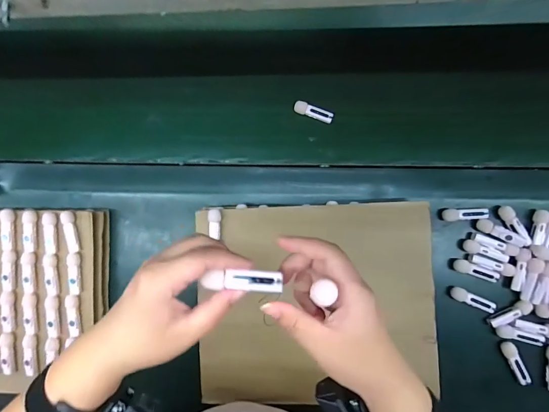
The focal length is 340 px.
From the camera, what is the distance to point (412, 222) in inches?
20.24

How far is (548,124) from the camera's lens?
0.575m

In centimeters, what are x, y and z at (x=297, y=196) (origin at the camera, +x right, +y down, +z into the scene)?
(3.9, -1.7, 58.5)

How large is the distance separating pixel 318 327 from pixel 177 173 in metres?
0.412

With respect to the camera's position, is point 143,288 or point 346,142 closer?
point 143,288

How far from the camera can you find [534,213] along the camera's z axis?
0.559m

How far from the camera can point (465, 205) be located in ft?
1.823

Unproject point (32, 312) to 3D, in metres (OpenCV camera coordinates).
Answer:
(-0.390, 0.171, 0.525)

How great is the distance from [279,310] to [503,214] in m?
0.463

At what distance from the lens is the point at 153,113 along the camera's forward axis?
1.948ft

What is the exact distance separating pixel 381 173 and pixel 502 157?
18.8 centimetres

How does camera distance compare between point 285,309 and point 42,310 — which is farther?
point 42,310

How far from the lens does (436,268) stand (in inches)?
22.19

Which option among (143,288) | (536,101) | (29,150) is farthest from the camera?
(29,150)

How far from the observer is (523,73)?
590 millimetres

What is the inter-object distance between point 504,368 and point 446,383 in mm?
91

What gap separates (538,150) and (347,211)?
32.0 cm

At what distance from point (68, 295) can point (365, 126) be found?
0.551 metres

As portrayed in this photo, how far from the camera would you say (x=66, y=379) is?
0.254 meters

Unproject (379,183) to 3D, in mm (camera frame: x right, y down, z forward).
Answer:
(173, -37, 578)

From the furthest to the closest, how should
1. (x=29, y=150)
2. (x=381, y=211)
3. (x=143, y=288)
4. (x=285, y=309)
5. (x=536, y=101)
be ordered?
(x=29, y=150)
(x=536, y=101)
(x=381, y=211)
(x=285, y=309)
(x=143, y=288)

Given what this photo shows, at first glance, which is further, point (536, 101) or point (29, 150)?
point (29, 150)

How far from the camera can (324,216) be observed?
21.02 inches
